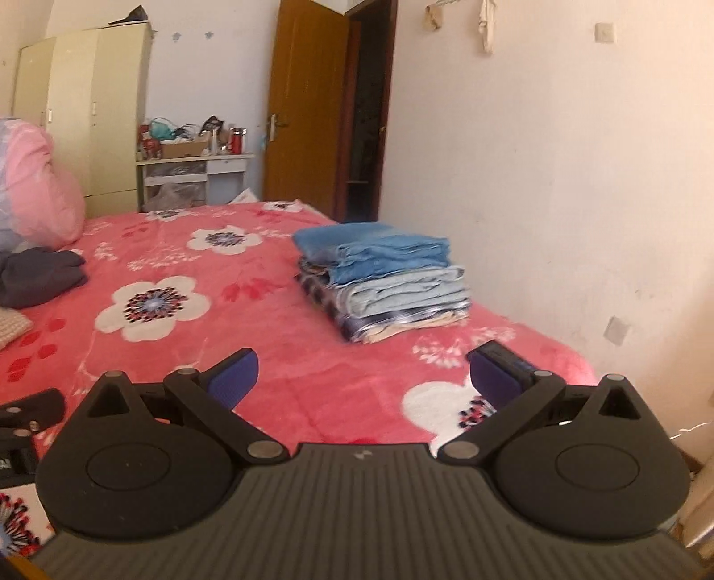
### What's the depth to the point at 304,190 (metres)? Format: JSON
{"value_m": 2.58}

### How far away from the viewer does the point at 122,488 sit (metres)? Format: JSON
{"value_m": 0.04}

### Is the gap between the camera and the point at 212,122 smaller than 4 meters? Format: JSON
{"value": true}

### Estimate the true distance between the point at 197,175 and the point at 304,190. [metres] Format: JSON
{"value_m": 0.88}

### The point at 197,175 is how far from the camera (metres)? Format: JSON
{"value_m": 2.02}

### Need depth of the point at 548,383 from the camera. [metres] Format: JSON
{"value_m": 0.07}

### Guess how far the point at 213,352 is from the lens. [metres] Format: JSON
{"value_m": 0.46}

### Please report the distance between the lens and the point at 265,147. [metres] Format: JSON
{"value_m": 2.20}

